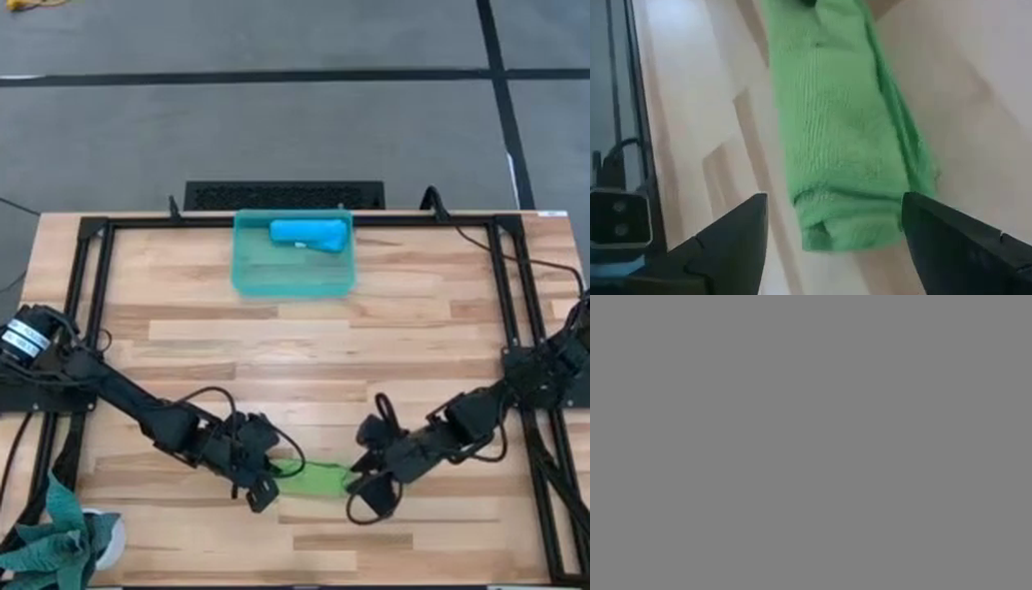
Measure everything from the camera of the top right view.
Q: how far in front of the tool tip is the roll located at x=838, y=135, along the approach
A: Roughly 4.1 cm.
Q: what correction lines the end effector up with the roll located at x=838, y=135? horizontal and vertical
A: Right by 0.5 cm, up by 1.0 cm.
